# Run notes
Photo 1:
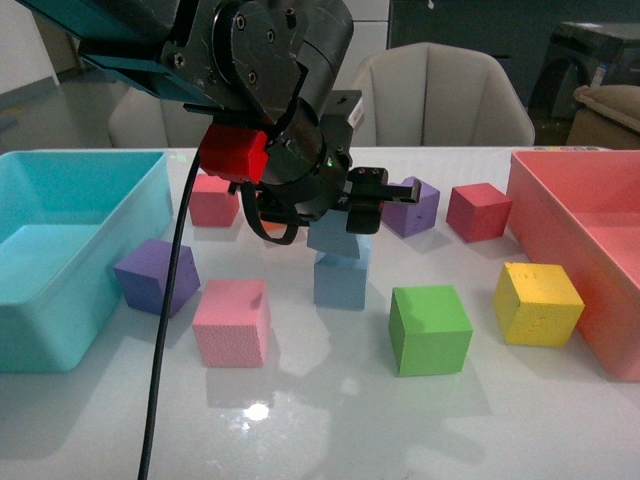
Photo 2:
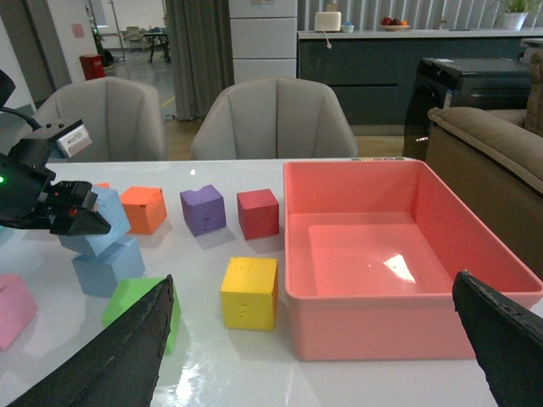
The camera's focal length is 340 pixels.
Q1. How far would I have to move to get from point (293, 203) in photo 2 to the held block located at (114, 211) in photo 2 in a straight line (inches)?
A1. around 12.4 inches

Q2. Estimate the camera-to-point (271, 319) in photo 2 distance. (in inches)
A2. around 15.6 inches

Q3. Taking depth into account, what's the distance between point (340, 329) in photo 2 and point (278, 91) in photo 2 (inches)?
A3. around 34.2 inches

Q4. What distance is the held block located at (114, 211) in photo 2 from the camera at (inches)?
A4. around 16.5 inches

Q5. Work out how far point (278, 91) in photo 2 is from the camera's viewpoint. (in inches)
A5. around 41.5 inches

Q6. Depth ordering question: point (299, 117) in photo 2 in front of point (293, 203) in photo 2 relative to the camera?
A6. nope

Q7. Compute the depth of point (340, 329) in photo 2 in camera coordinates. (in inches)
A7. around 13.1 inches

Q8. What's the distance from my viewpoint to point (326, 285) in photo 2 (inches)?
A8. around 18.5 inches

